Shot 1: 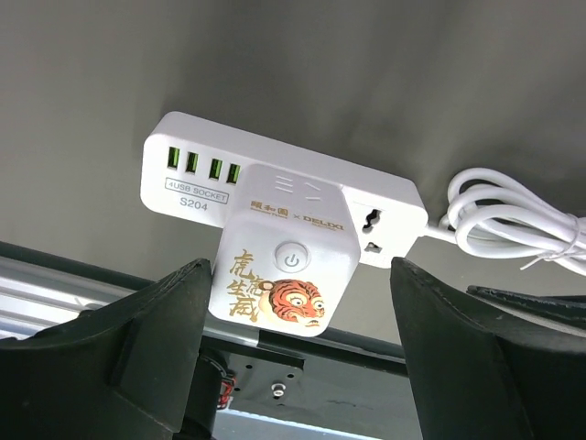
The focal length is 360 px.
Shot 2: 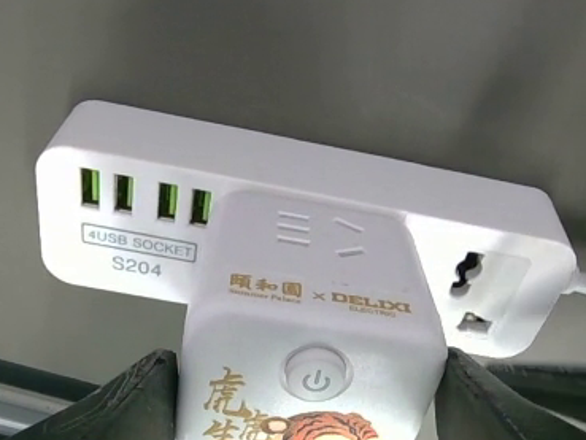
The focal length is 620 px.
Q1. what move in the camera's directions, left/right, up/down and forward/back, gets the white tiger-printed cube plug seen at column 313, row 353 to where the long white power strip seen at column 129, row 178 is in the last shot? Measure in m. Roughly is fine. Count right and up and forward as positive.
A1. (-0.05, +0.04, +0.04)

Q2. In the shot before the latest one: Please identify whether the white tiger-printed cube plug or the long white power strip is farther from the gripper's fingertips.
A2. long white power strip

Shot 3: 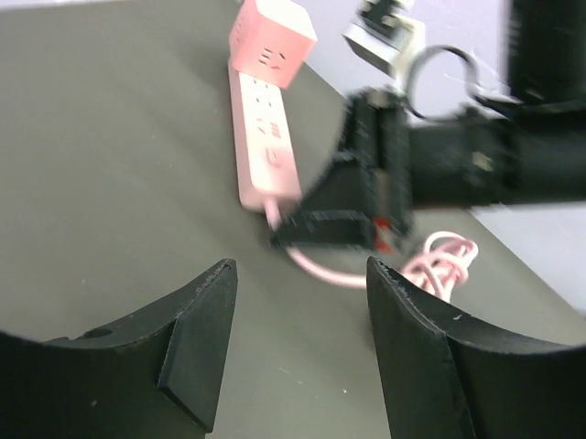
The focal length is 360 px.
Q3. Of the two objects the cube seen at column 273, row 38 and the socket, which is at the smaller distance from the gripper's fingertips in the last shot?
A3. socket

